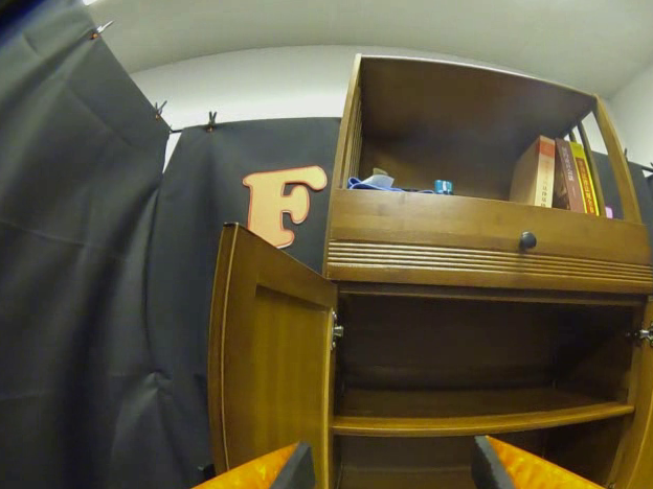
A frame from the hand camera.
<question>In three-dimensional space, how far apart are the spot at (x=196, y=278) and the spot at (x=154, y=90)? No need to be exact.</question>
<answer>Approximately 124 centimetres</answer>
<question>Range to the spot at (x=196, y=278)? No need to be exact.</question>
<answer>Approximately 90 centimetres</answer>
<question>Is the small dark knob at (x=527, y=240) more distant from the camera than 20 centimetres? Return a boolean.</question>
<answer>True</answer>
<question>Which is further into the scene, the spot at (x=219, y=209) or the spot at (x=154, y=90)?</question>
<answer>The spot at (x=154, y=90)</answer>
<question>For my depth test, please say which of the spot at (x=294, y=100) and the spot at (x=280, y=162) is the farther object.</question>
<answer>The spot at (x=294, y=100)</answer>
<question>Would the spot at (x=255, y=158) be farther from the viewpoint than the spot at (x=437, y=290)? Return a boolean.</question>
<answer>True</answer>
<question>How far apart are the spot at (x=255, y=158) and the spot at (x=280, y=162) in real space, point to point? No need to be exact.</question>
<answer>Approximately 8 centimetres</answer>
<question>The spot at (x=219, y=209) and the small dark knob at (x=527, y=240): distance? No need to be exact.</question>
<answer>Approximately 80 centimetres</answer>
